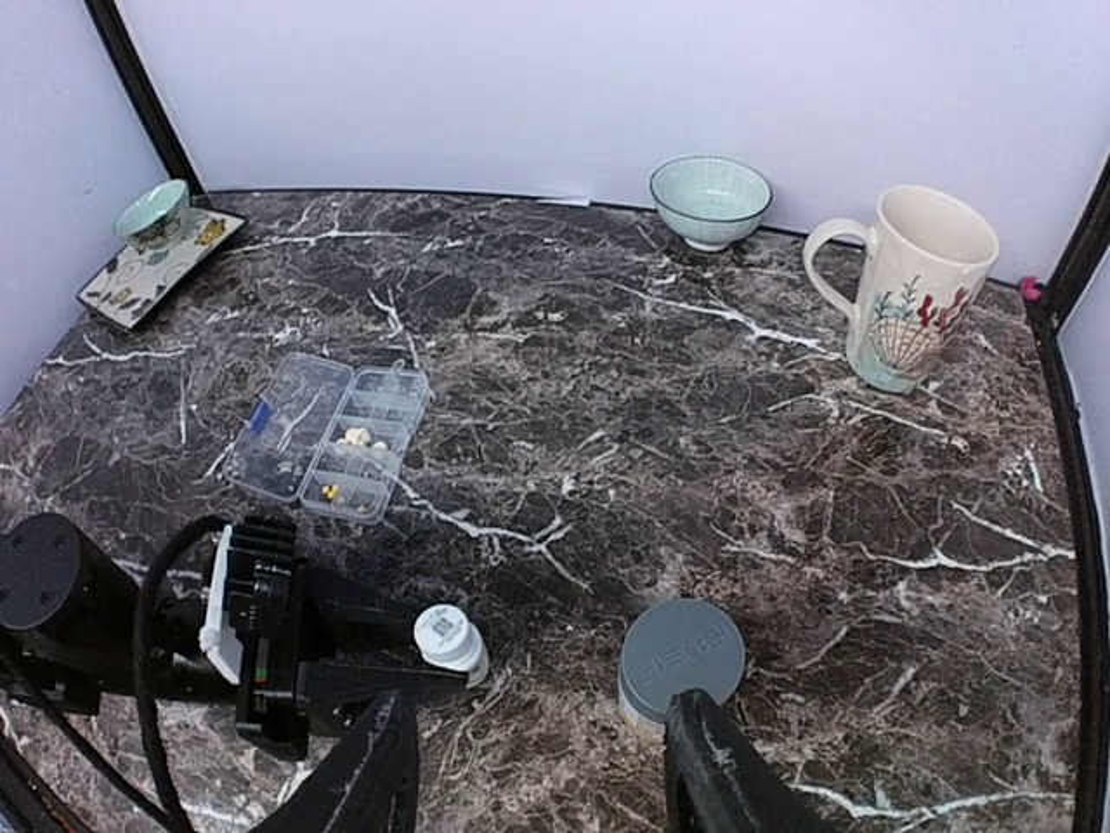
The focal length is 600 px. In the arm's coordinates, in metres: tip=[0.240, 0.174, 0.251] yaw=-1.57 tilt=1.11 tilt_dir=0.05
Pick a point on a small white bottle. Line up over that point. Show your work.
Small white bottle: pixel (448, 641)
Going straight down, the gripper lands at: (589, 786)
Offset right in the picture: about -0.057 m
Offset up in the picture: about 0.059 m
Picture right, in the arm's axes = (cos(yaw), sin(yaw)) = (cos(-1.57), sin(-1.57)) = (0.001, -1.000)
Picture up, in the arm's axes = (-sin(yaw), cos(yaw)) = (1.000, 0.001)
Move = offset right * picture right + offset up * picture up = -0.057 * (0.001, -1.000) + 0.059 * (1.000, 0.001) = (0.059, 0.057) m
Goal = tip + move = (0.240, 0.174) + (0.059, 0.057) = (0.299, 0.231) m
Length of the move = sqrt(0.059^2 + 0.057^2) = 0.082 m
Already lined up (within 0.02 m)? 0.082 >= 0.02, so no
